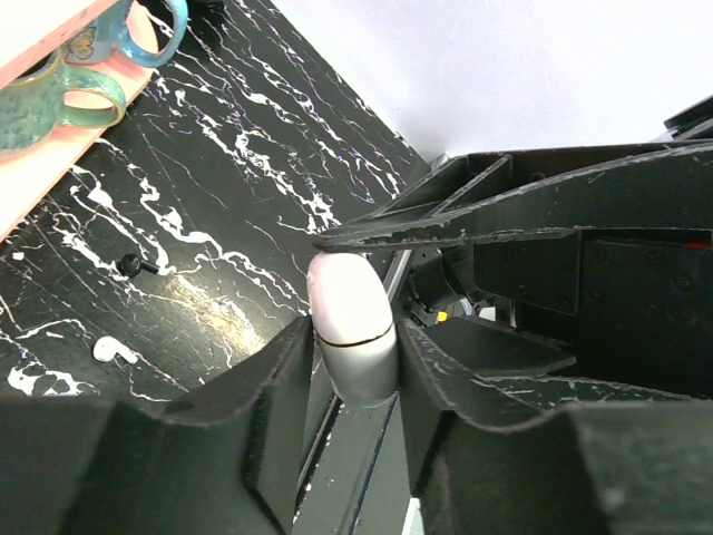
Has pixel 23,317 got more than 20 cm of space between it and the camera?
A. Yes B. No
A
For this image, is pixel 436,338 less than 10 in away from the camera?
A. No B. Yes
B
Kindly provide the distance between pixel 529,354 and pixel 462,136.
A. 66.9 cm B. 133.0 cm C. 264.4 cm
A
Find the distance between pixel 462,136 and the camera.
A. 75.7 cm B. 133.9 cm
A
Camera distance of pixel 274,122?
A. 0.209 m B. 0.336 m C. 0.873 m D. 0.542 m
D
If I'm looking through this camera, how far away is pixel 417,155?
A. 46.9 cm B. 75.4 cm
B
